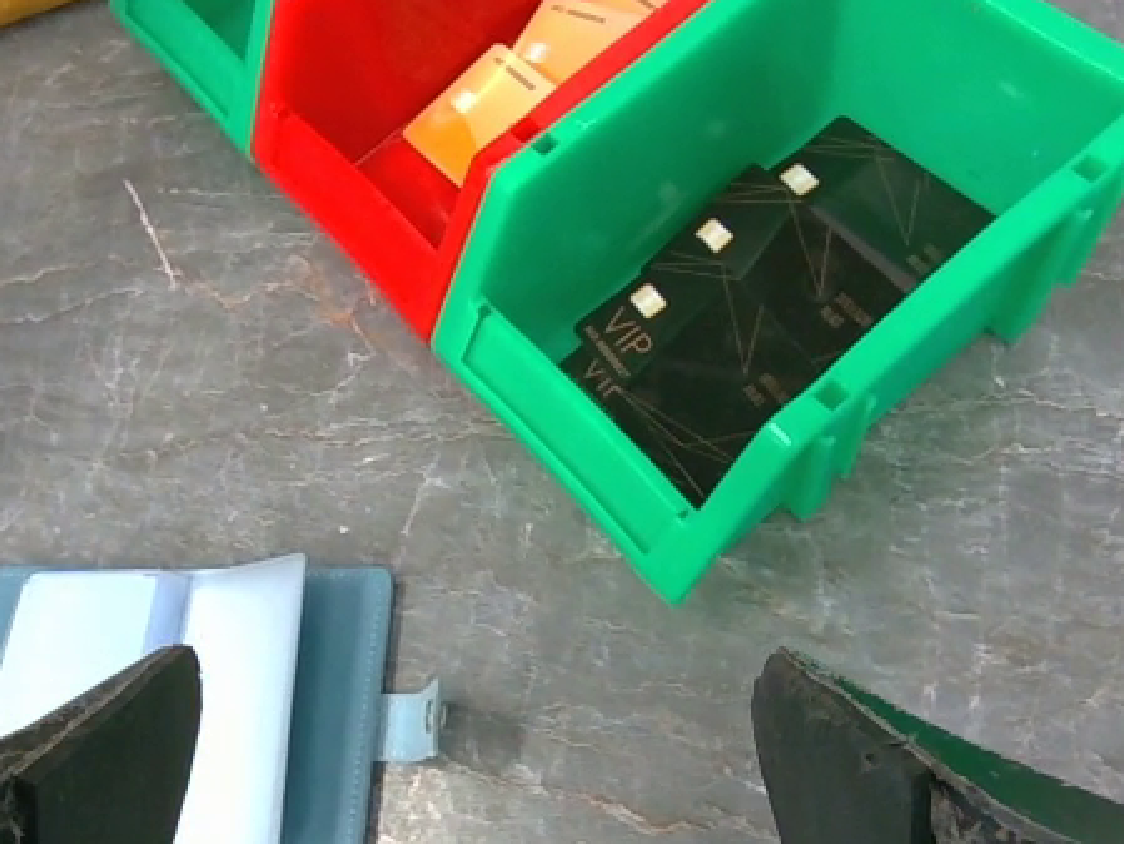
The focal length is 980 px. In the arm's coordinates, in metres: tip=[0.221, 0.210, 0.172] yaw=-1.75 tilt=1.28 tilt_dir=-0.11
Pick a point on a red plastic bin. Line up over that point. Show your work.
Red plastic bin: pixel (376, 28)
Where the gripper would land: (597, 811)
Error right in the picture ~ -0.059 m
Error up in the picture ~ 0.275 m
Picture right, in the arm's axes = (cos(yaw), sin(yaw)) = (cos(-1.75), sin(-1.75)) = (-0.178, -0.984)
Picture up, in the arm's axes = (-sin(yaw), cos(yaw)) = (0.984, -0.178)
Move = error right * picture right + error up * picture up = -0.059 * (-0.178, -0.984) + 0.275 * (0.984, -0.178) = (0.281, 0.009) m
Goal = tip + move = (0.221, 0.210) + (0.281, 0.009) = (0.502, 0.219) m
Distance to move = sqrt(0.281**2 + 0.009**2) = 0.281 m
Already lined up (within 0.02 m)? 0.281 >= 0.02, so no
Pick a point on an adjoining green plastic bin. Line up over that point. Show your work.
Adjoining green plastic bin: pixel (995, 88)
Where the gripper would land: (597, 811)
Error right in the picture ~ 0.133 m
Error up in the picture ~ 0.190 m
Picture right, in the arm's axes = (cos(yaw), sin(yaw)) = (cos(-1.75), sin(-1.75)) = (-0.178, -0.984)
Picture up, in the arm's axes = (-sin(yaw), cos(yaw)) = (0.984, -0.178)
Move = error right * picture right + error up * picture up = 0.133 * (-0.178, -0.984) + 0.190 * (0.984, -0.178) = (0.163, -0.165) m
Goal = tip + move = (0.221, 0.210) + (0.163, -0.165) = (0.384, 0.045) m
Distance to move = sqrt(0.163**2 + (-0.165)**2) = 0.232 m
Already lined up (within 0.02 m)? 0.232 >= 0.02, so no
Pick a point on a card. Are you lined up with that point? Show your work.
Card: pixel (499, 88)
Where the gripper would land: (597, 811)
Error right in the picture ~ -0.022 m
Error up in the picture ~ 0.277 m
Picture right, in the arm's axes = (cos(yaw), sin(yaw)) = (cos(-1.75), sin(-1.75)) = (-0.178, -0.984)
Picture up, in the arm's axes = (-sin(yaw), cos(yaw)) = (0.984, -0.178)
Move = error right * picture right + error up * picture up = -0.022 * (-0.178, -0.984) + 0.277 * (0.984, -0.178) = (0.276, -0.028) m
Goal = tip + move = (0.221, 0.210) + (0.276, -0.028) = (0.497, 0.182) m
Distance to move = sqrt(0.276**2 + (-0.028)**2) = 0.277 m
Lined up (within 0.02 m)? 0.277 >= 0.02, so no
